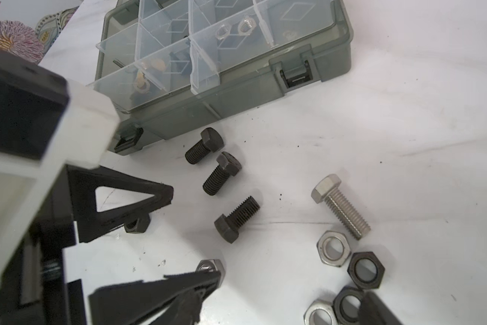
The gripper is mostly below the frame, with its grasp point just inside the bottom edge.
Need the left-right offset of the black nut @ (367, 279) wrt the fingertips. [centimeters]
7.2 cm right

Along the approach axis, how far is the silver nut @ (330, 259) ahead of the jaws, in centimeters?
7.9 cm

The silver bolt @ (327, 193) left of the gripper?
no

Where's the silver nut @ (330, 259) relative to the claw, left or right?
right

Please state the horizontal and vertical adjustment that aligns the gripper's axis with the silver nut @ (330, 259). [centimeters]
4.5 cm right, 6.2 cm down

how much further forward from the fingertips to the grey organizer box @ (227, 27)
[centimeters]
21.9 cm

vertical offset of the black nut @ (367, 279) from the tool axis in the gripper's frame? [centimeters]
7.1 cm down

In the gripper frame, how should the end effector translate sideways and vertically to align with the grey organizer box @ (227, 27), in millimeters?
43 mm left, 85 mm up

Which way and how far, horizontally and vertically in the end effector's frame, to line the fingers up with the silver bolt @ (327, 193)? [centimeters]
4.4 cm right, 2.4 cm down

